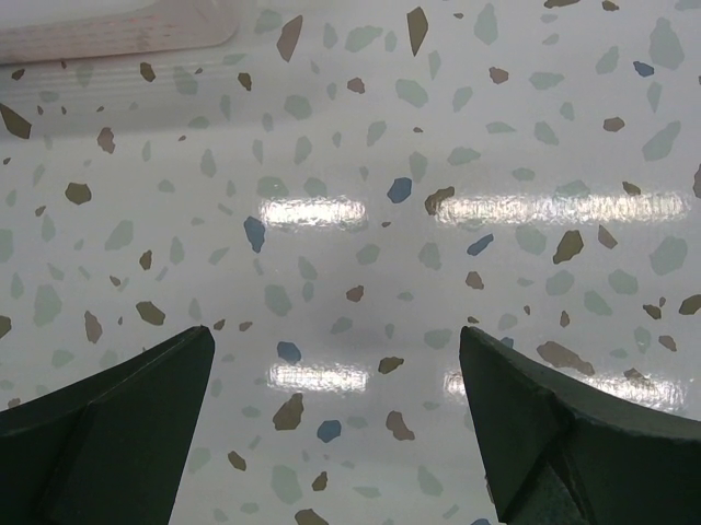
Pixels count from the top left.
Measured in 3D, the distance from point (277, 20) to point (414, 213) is 0.141 m.
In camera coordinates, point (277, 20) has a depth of 0.251 m.
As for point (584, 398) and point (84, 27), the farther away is point (84, 27).
